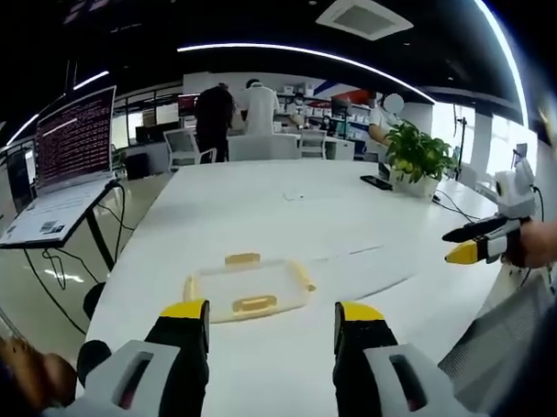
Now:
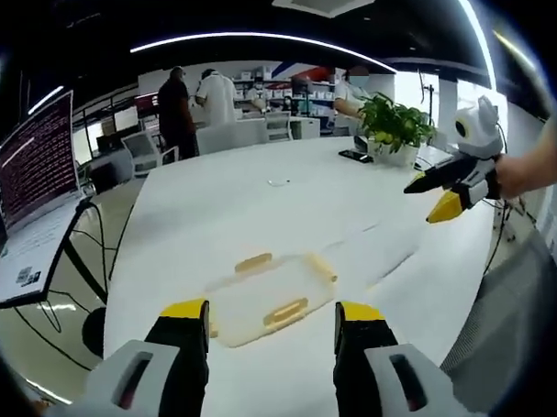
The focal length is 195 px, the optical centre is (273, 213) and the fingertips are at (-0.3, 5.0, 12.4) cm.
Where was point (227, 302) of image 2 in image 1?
[209, 287]
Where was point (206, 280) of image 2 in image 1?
[199, 267]
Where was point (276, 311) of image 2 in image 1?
[244, 300]
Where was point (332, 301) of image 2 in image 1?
[305, 307]
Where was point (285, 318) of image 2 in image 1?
[253, 310]
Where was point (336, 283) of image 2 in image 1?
[313, 293]
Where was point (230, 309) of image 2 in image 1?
[210, 293]
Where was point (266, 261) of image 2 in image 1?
[253, 261]
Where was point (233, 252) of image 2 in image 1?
[229, 248]
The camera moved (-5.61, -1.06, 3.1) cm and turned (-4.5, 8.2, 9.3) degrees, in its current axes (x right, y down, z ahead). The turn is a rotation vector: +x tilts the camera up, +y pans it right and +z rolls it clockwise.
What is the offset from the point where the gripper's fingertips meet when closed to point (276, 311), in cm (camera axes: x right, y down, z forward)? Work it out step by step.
Same point in image 1: (244, 300)
Lens distortion: small
Corrected for the turn = (244, 300) rotated by (4.5, -8.2, -9.3) degrees = (230, 290)
Disparity in x = 230 - 276 = -46 px
Pixels from centre = 230 - 273 = -43 px
Depth = (focal length * move right - pixels from centre * move ahead) / disparity = (195 * (-5.61) - (-43) * 3.1) / (-46) = (-1093.95 - (-133.3)) / (-46) = -960.65 / (-46) = 20.9 cm
Right of the camera ~ 0.4 cm
Down from the camera ~ 11.6 cm
Offset = (right, down, depth) - fingertips = (0.4, 11.6, 20.9) - (-0.3, 5.0, 12.4) = (0.7, 6.6, 8.5) cm
Would the fingertips close on that exact spot? no
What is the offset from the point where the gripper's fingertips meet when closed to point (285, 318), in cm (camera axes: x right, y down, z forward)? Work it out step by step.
Same point in image 1: (253, 310)
Lens distortion: large, but it has little effect on this depth
Corrected for the turn = (253, 310) rotated by (4.5, -8.2, -9.3) degrees = (240, 297)
Disparity in x = 240 - 285 = -45 px
Pixels from centre = 240 - 273 = -33 px
Depth = (focal length * move right - pixels from centre * move ahead) / disparity = (195 * (-5.61) - (-33) * 3.1) / (-45) = (-1093.95 - (-102.3)) / (-45) = -991.65 / (-45) = 22.0 cm
Right of the camera ~ 1.6 cm
Down from the camera ~ 13.3 cm
Offset = (right, down, depth) - fingertips = (1.6, 13.3, 22.0) - (-0.3, 5.0, 12.4) = (1.9, 8.3, 9.6) cm
Would the fingertips close on that exact spot? no
